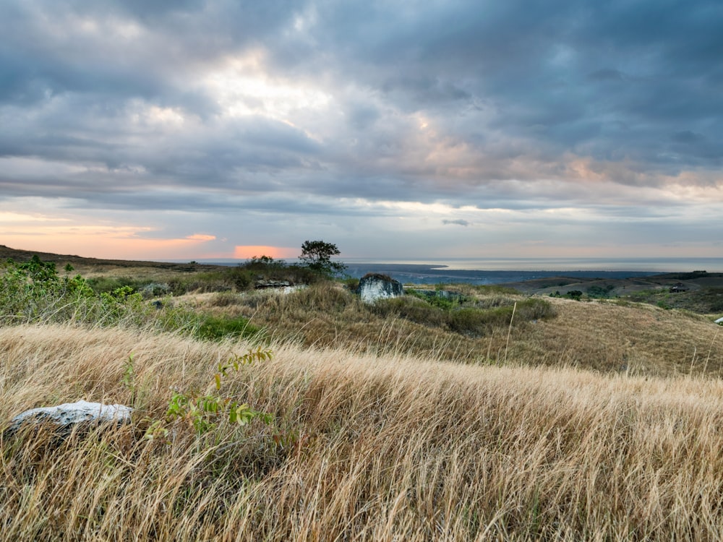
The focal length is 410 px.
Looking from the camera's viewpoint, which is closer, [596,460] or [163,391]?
[596,460]

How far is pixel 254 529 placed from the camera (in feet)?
6.22

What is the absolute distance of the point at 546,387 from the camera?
4766 mm

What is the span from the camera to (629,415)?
3988 millimetres

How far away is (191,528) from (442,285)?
3268cm

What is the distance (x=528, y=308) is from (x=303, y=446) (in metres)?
23.3

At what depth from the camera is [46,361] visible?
12.4 feet

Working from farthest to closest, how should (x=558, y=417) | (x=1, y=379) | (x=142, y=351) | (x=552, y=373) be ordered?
(x=552, y=373)
(x=142, y=351)
(x=558, y=417)
(x=1, y=379)

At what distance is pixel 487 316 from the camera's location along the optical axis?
2036cm

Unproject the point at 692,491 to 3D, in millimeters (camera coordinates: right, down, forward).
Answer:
(1926, 1279, 2375)

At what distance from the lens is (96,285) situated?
2431 cm

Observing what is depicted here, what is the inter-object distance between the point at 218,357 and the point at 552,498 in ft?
10.7

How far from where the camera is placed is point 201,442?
245 centimetres

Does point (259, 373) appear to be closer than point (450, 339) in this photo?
Yes

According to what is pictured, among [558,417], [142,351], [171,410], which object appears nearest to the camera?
[171,410]

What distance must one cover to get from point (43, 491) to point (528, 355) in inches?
606

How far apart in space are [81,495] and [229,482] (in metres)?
0.70

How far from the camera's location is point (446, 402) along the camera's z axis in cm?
374

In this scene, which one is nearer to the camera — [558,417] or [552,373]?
[558,417]

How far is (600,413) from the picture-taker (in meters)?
3.62

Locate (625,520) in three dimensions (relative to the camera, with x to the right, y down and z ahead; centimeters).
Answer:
(135, 127, 208)

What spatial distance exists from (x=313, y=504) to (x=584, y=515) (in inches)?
58.0

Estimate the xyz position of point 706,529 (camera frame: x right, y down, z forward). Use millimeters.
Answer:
(1809, 1358, 2146)
